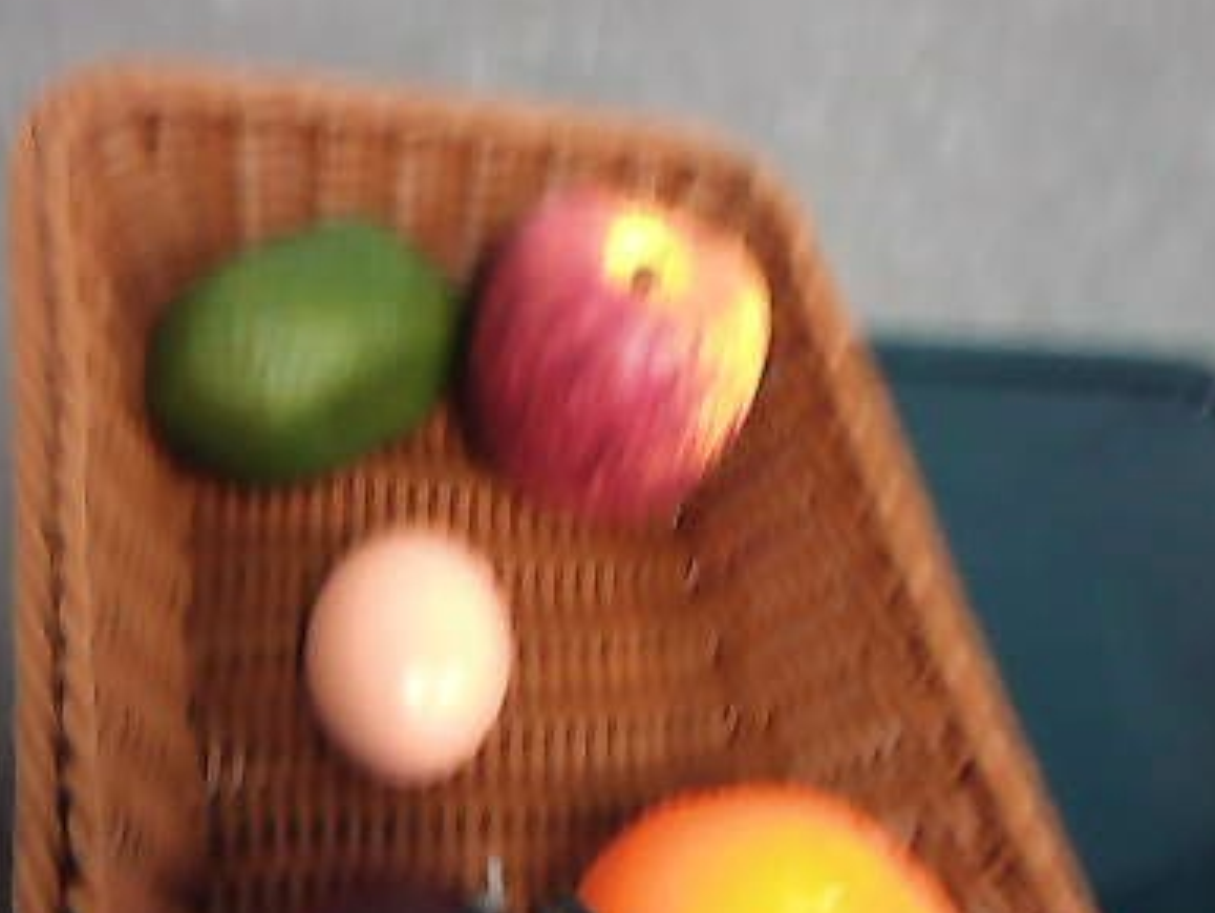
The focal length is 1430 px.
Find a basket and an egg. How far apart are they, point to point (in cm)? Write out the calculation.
Basket: pixel (788, 634), depth ≈ 34.3 cm
Egg: pixel (410, 621), depth ≈ 29.5 cm
Offset across the image ≈ 8.7 cm
Depth offset = 34.3 - 29.5 = 4.8 cm
Distance = sqrt(offset across the image^2 + depth offset^2) = sqrt(8.7^2 + 4.8^2) = 9.9 cm
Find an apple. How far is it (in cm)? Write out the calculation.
Position in the image: (618, 344)
Opposite edges: (569, 507), (660, 206)
Span in pixels = sqrt((660 - 569)^2 + (507 - 206)^2) = 314 px
Physical span ≈ 7.6 cm
Distance from the camera = focal length * physical span / span in pixels = 1430 * 7.6 / 314 = 34.6 cm
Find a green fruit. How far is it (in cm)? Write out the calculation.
Position in the image: (303, 354)
Opposite edges: (158, 425), (445, 282)
Span in pixels = sqrt((445 - 158)^2 + (425 - 282)^2) = 321 px
Physical span ≈ 7.4 cm
Distance from the camera = focal length * physical span / span in pixels = 1430 * 7.4 / 321 = 33.0 cm
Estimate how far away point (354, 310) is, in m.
0.315
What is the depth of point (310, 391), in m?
0.311
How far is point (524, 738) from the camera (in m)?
0.332
